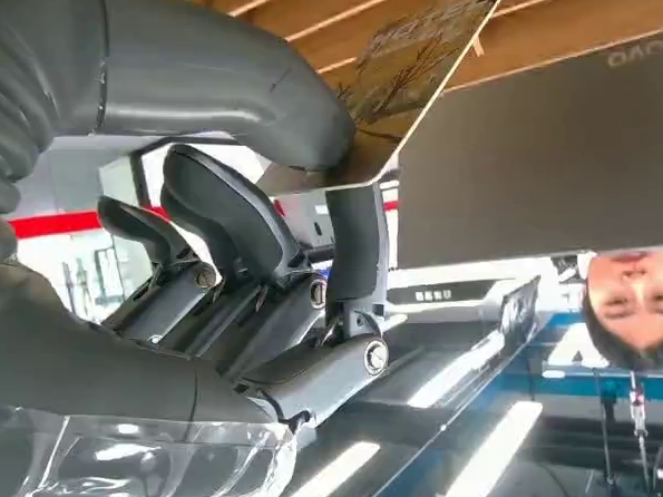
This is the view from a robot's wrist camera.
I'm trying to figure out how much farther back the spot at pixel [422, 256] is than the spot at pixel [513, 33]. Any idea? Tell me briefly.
Something like 10.7cm.
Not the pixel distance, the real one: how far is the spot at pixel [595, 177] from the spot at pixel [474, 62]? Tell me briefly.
Around 11.3cm, point to point.
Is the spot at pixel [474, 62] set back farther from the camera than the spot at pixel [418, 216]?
no
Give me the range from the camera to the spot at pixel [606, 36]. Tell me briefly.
Looks like 22.0cm.
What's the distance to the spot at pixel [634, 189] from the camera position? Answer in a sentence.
I'd say 28.3cm.
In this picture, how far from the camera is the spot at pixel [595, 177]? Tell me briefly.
29.6cm, roughly.
